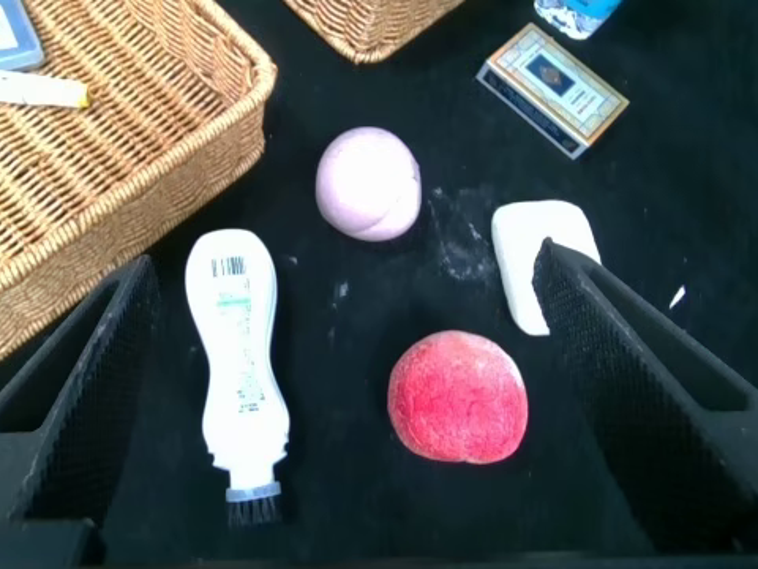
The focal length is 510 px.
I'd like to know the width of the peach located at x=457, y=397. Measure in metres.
0.066 metres
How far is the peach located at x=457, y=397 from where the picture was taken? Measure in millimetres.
234 millimetres
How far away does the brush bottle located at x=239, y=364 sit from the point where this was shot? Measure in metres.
0.252 metres
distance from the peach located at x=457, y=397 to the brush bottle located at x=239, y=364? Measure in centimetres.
10.5 centimetres
